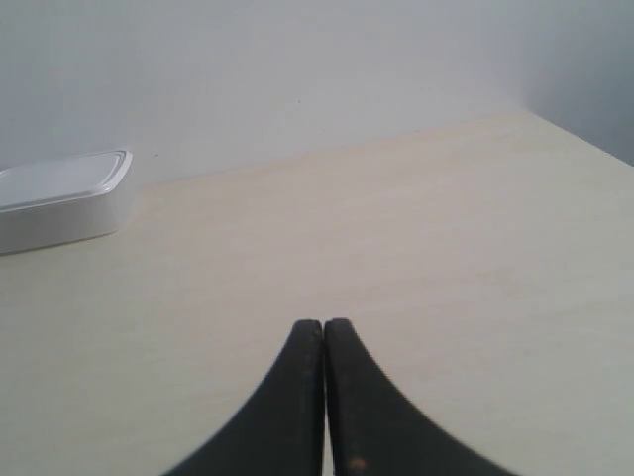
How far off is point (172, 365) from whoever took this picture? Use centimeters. ~38.2 centimeters
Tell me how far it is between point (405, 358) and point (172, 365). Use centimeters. ~17.9 centimeters
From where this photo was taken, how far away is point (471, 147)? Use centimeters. ~65.5 centimeters
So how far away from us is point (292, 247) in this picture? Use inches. ~19.9 inches
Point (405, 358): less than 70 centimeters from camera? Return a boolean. true
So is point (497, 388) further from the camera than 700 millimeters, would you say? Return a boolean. false
